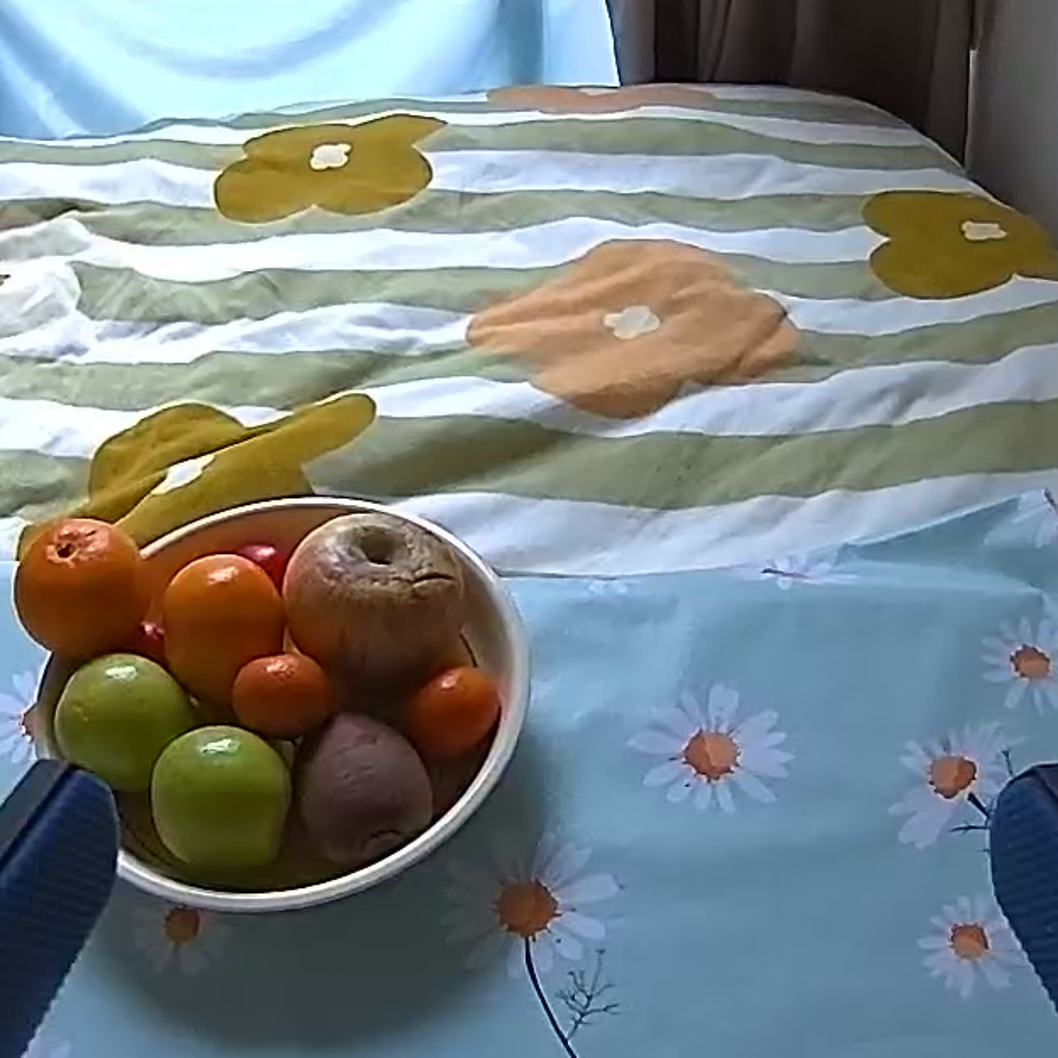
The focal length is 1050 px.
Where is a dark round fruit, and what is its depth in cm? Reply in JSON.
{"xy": [367, 782], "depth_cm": 34.4}
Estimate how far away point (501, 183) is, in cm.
111.0
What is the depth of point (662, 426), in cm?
82.3
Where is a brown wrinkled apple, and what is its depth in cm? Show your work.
Pixel: (375, 599)
Endpoints: (330, 523), (420, 682)
Size in pixels = √((420 − 330)² + (682 − 523)²) = 183 px
Actual size ≈ 7.1 cm
Distance = focal length × actual size / size in pixels = 1050 × 7.1 / 183 = 40.7 cm
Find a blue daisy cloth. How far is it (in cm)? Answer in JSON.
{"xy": [714, 1019], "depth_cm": 31.7}
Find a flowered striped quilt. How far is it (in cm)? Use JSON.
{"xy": [375, 290], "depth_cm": 98.3}
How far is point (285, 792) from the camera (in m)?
0.343
